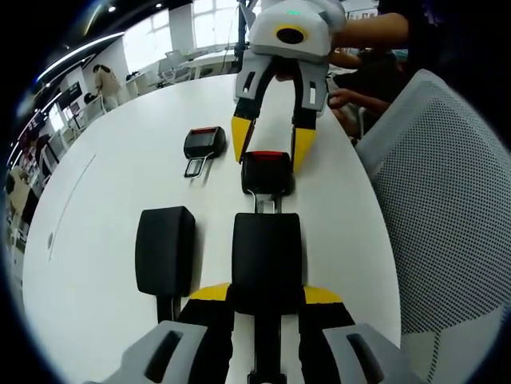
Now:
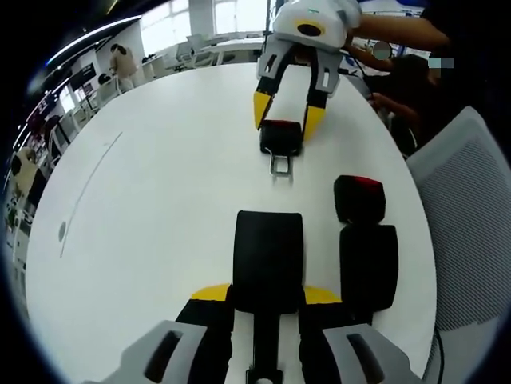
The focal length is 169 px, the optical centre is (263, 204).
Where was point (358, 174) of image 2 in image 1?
hidden
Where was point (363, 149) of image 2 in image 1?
hidden
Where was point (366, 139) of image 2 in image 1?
hidden
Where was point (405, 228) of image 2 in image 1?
[341, 217]
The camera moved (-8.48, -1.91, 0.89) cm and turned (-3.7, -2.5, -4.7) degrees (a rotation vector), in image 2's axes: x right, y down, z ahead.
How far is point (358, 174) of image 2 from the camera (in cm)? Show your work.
Match in image 1: hidden, so can't triangulate
Estimated depth ≈ 18.5 cm
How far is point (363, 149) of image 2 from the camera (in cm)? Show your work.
Match in image 1: hidden, so can't triangulate
Estimated depth ≈ 20.9 cm
